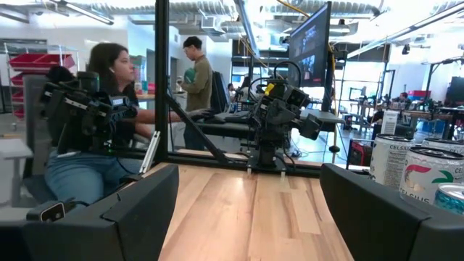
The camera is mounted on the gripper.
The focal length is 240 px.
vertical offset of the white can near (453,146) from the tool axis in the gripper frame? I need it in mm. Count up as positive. -93
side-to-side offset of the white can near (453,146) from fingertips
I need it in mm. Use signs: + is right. 337
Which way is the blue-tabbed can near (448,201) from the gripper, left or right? right
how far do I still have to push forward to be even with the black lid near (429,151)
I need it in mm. 177
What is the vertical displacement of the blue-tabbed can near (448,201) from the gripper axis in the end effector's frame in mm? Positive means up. -87
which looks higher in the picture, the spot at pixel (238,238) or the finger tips the finger tips
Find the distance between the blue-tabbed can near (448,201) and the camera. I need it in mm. 226
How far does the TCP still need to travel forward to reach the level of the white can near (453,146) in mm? 239
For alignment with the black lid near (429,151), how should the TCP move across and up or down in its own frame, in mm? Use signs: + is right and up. [246, -74]
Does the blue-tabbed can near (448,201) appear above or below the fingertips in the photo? below
